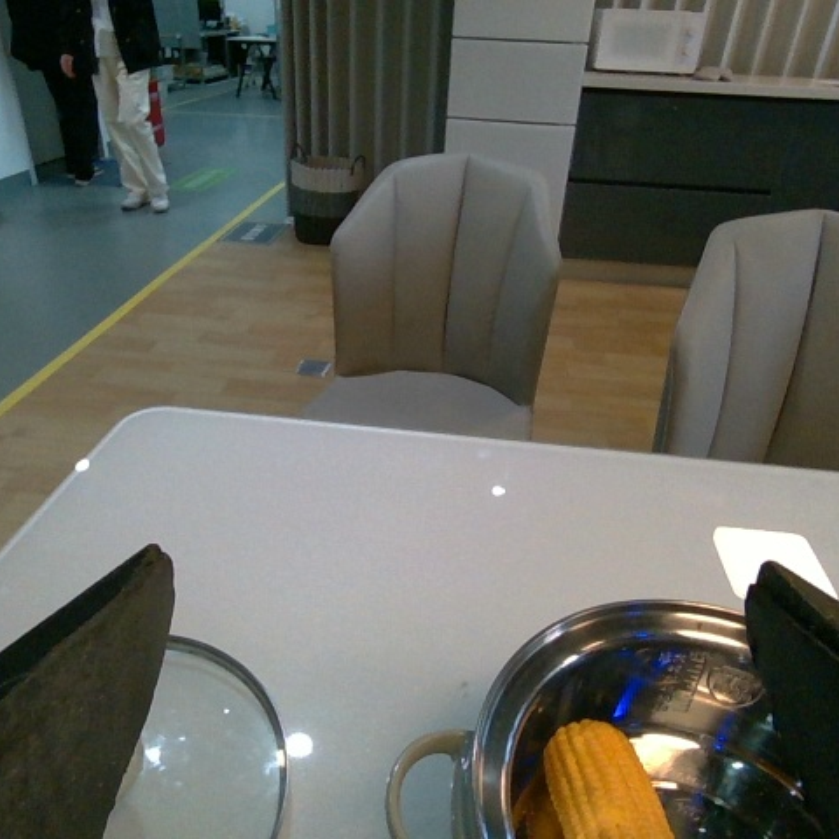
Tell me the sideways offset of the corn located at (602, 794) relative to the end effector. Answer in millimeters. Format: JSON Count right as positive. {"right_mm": 89}
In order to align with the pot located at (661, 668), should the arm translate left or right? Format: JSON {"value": "right"}
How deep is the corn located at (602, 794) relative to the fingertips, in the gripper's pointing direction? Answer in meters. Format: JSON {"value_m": 0.119}
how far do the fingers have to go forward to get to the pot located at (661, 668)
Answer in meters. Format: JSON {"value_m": 0.182}
